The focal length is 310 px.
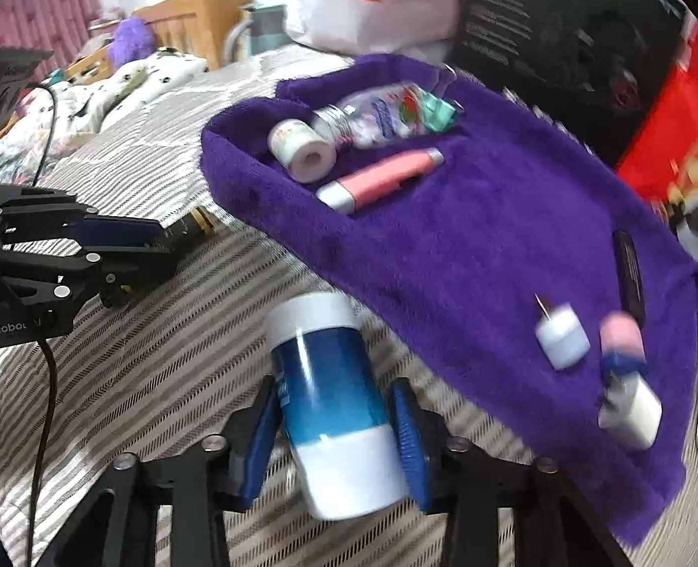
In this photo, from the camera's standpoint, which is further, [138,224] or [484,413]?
[138,224]

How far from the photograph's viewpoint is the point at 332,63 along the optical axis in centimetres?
29.8

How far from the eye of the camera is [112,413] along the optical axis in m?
0.106

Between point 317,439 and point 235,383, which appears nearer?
point 317,439

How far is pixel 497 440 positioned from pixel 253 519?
10.8cm

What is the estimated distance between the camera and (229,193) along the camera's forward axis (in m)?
0.152

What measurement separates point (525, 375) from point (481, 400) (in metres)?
0.029

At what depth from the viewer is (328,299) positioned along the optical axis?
10.9cm

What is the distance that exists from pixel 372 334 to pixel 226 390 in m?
0.068

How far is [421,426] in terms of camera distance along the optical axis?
8.3cm

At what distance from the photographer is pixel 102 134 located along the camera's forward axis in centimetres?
24.3

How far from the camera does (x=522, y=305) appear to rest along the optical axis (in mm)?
139

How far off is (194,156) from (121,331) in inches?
5.64

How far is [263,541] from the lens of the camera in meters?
0.086

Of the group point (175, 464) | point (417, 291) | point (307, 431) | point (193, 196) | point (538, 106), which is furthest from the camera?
point (538, 106)

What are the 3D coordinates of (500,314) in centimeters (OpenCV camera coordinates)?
(7.4, 1.4, 13.6)

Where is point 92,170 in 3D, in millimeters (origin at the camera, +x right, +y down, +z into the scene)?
(-247, -117, 207)

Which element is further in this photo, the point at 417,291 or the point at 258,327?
the point at 258,327

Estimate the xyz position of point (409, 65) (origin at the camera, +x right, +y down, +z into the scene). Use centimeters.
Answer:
(5.6, -20.1, 22.6)

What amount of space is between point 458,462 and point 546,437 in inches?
2.27

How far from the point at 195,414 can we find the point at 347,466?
74 mm

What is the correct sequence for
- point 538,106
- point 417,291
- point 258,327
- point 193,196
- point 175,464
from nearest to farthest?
point 175,464
point 417,291
point 258,327
point 193,196
point 538,106

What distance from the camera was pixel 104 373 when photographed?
11.6cm
